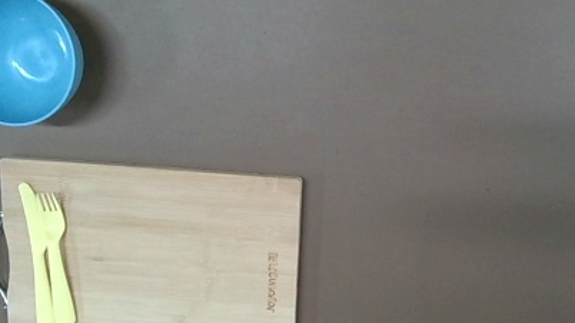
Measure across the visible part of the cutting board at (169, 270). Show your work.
Physical size ≈ 32.5 cm
Opposite edges: (9, 259), (296, 280)
Apparent size = √((296 - 9)² + (280 - 259)²) = 288 px
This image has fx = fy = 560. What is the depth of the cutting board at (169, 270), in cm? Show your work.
Depth = focal length × physical size / apparent size = 560 × 32.5 / 288 = 63.2 cm
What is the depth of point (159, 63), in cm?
58.9
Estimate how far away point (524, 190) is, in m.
0.604
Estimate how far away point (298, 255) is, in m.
0.614
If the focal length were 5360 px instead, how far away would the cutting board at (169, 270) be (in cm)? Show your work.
Depth = focal length × physical size / apparent size = 5360 × 32.5 / 288 = 604.9 cm
